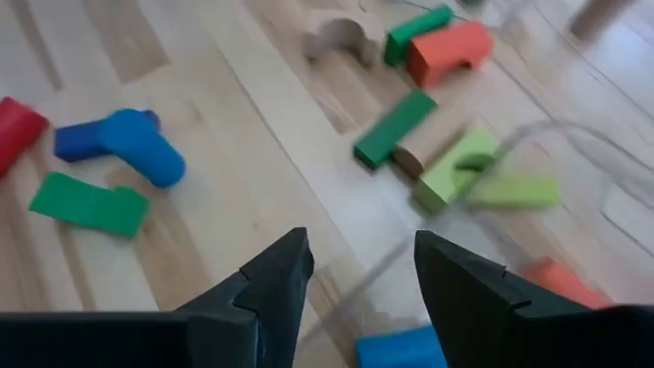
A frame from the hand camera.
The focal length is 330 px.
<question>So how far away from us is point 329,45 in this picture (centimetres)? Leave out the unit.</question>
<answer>29.7</answer>
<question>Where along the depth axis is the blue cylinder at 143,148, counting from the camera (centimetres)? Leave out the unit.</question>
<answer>20.9</answer>
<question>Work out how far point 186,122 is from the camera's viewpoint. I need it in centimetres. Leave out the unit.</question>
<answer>27.6</answer>
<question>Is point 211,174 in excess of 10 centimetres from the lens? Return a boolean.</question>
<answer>True</answer>
